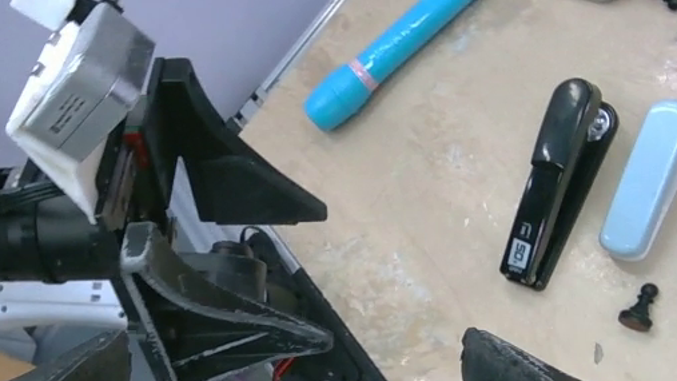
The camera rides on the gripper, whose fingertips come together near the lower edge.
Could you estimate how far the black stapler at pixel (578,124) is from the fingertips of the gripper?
Around 336 millimetres.
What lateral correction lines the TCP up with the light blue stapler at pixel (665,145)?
241 millimetres to the right.
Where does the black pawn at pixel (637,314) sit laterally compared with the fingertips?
233 millimetres to the right.
